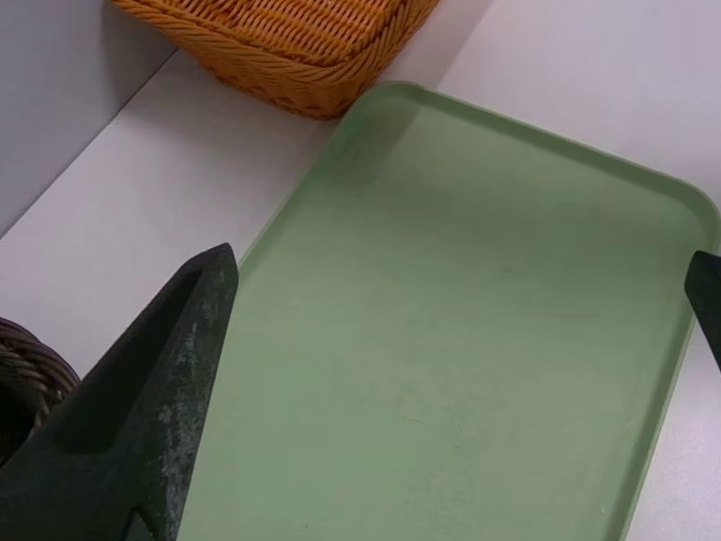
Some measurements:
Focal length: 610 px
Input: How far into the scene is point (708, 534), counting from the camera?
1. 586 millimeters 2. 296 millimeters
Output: 2
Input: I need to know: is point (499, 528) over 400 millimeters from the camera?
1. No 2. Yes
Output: 1
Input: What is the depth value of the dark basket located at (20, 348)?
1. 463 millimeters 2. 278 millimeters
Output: 2
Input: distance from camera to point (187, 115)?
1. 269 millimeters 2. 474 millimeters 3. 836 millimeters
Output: 2
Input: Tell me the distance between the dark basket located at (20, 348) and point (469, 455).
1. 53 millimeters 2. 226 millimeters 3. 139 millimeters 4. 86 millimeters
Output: 2
